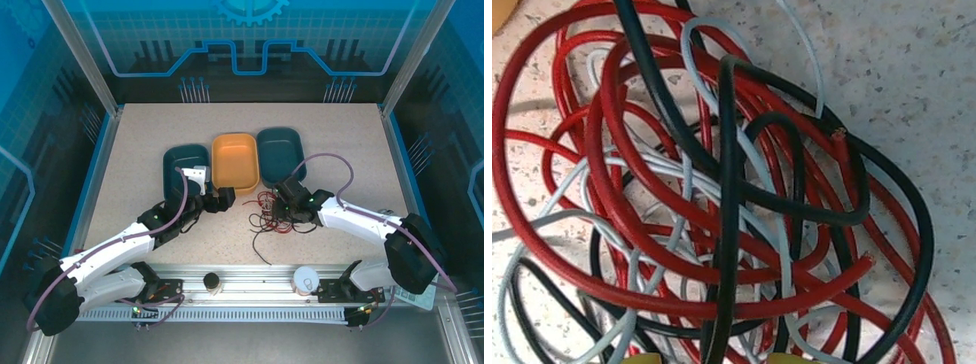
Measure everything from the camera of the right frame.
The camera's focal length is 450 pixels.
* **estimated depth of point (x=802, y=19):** 0.137 metres
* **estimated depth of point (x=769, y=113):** 0.119 metres
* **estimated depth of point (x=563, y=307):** 0.156 metres
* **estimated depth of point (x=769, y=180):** 0.116 metres
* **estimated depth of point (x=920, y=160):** 0.130 metres
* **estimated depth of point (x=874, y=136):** 0.133 metres
